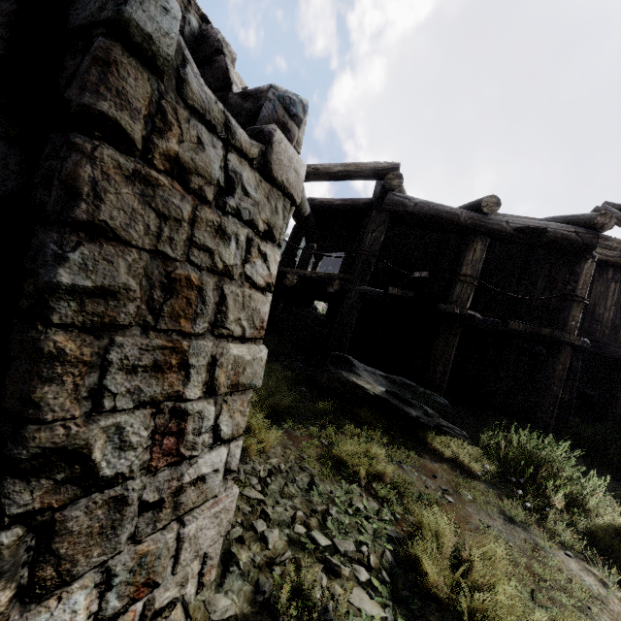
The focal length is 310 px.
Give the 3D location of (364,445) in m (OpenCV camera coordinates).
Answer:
(0.73, 1.84, 4.21)

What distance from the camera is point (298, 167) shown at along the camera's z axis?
2.12 metres

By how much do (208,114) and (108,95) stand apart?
469 mm

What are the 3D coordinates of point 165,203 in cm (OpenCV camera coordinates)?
(-61, -45, 131)

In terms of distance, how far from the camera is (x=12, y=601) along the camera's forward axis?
1037 mm

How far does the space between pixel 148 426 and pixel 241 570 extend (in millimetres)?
1519

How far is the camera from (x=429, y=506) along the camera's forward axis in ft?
11.4

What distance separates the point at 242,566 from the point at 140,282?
2146 millimetres

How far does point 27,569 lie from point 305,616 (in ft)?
5.23

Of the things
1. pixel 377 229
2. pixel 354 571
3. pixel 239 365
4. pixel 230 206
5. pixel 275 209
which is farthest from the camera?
pixel 377 229

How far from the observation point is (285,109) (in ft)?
6.92

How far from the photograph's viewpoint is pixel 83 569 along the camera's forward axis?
1.24 meters

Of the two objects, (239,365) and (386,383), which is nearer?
(239,365)

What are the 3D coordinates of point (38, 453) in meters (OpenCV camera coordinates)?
(-0.91, 0.48, 1.04)

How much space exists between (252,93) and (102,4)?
4.28 ft

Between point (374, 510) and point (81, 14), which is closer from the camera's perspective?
point (81, 14)

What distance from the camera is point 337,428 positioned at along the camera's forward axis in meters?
4.75

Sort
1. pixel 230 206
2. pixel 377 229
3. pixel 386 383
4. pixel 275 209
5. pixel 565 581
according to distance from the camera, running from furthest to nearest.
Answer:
1. pixel 377 229
2. pixel 386 383
3. pixel 565 581
4. pixel 275 209
5. pixel 230 206

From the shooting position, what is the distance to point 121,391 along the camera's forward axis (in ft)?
4.16

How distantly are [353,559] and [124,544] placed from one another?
1.92 metres

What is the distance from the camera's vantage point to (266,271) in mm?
2043

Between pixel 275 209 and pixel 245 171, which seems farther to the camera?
pixel 275 209

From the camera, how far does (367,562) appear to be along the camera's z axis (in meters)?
2.56
